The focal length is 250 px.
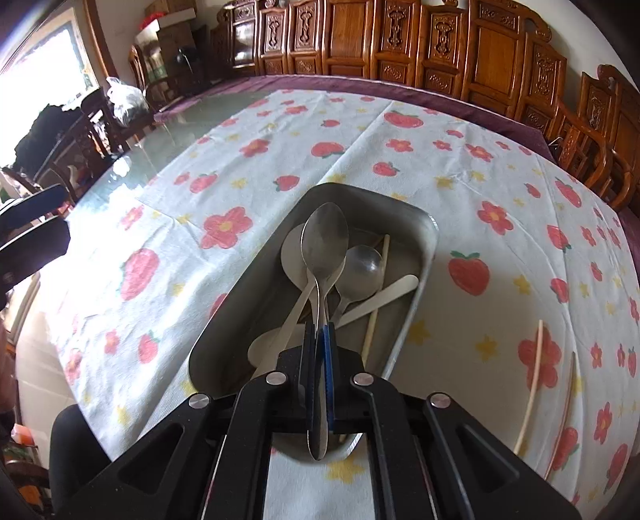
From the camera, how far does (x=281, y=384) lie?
0.076 metres

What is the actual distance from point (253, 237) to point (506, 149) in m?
0.496

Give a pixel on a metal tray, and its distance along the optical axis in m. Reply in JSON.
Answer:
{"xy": [424, 236], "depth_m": 0.200}

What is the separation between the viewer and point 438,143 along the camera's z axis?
344mm

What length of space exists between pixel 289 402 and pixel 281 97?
2.183ft

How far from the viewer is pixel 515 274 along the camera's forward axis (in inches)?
8.16

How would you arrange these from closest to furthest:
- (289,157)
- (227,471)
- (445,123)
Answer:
(227,471) < (289,157) < (445,123)

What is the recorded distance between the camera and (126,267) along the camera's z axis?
26.6cm

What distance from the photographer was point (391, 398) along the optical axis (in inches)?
2.68

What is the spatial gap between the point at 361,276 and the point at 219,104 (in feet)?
2.343

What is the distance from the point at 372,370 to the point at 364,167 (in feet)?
0.840

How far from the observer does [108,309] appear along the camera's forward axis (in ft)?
0.764

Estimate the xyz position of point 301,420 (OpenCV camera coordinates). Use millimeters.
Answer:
(-5, 47, 66)

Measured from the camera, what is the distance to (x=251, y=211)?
0.944ft

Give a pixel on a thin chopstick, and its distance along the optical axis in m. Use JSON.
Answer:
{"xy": [371, 326], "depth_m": 0.193}

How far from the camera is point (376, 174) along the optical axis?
0.303m

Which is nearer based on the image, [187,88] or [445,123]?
[445,123]

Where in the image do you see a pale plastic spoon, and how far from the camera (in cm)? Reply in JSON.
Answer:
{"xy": [291, 260], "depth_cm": 20.4}

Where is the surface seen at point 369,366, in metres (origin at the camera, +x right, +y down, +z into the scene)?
(0.040, 0.076, 0.181)

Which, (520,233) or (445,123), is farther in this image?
(445,123)

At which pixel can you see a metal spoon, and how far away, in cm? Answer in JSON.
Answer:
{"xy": [325, 236], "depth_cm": 14.3}
